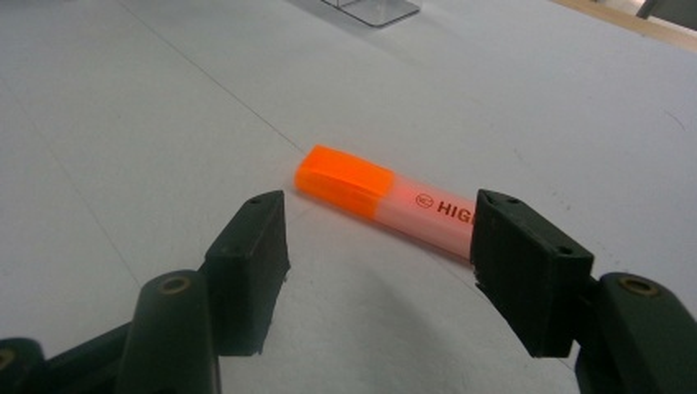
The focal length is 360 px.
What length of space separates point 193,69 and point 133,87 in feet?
0.118

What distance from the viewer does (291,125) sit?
0.196 metres

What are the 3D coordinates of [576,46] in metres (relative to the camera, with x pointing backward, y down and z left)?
(-0.275, -0.116, -0.177)

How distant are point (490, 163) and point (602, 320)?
0.450ft

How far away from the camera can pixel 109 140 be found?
7.12 inches

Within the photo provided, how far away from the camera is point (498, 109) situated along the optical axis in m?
0.219

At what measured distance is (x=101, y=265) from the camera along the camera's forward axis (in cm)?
13.8

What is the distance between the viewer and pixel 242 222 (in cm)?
8.2

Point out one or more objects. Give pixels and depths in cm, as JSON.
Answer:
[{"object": "orange highlighter", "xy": [387, 201], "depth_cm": 14.9}, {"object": "white table", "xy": [124, 123], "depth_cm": 18.9}]

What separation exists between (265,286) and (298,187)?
0.297ft

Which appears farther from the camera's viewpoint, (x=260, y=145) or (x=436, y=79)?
(x=436, y=79)

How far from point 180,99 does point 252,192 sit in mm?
86

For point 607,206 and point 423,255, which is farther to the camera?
point 607,206

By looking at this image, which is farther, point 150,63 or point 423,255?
point 150,63

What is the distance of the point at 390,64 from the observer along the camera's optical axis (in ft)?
0.793

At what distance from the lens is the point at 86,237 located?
14.5cm

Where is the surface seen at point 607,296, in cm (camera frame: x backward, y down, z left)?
(-6.1, 1.7, -4.5)

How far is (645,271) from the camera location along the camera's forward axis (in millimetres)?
152
